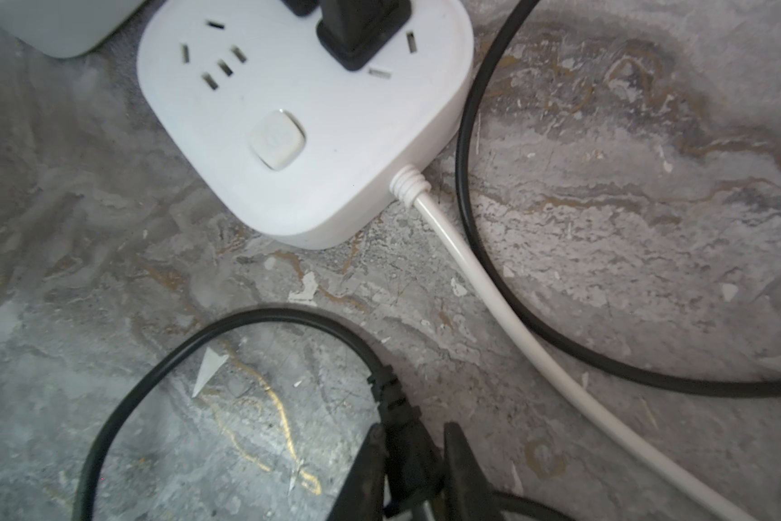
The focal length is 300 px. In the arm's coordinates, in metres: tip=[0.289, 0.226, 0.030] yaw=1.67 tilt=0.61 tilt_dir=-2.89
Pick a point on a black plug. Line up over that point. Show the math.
Black plug: pixel (357, 25)
Where the gripper would land: (419, 441)
Error right in the picture ≈ -0.017 m
Error up in the picture ≈ 0.114 m
Picture right, in the arm's axes = (cos(yaw), sin(yaw)) = (cos(1.67), sin(1.67)) = (-0.099, 0.995)
Picture up, in the arm's axes = (-sin(yaw), cos(yaw)) = (-0.995, -0.099)
Move = error right * picture right + error up * picture up = -0.017 * (-0.099, 0.995) + 0.114 * (-0.995, -0.099) = (-0.112, -0.028) m
Target = tip + move = (0.289, 0.226) + (-0.112, -0.028) = (0.177, 0.198) m
Length of the move = sqrt((-0.112)^2 + (-0.028)^2) = 0.115 m
Lined up before the move (within 0.02 m)? 0.115 >= 0.02, so no
